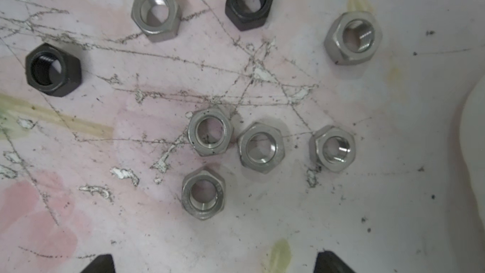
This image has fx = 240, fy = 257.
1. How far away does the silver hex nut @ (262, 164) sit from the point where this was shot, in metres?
I'd say 0.132 m.
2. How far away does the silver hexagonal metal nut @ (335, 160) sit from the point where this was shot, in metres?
I'd say 0.137 m.
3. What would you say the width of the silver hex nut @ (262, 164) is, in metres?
Roughly 0.028 m.
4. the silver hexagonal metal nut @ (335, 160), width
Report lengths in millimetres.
Probably around 26 mm.
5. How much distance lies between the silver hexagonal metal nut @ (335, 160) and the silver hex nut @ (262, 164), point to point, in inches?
Roughly 1.7 in.
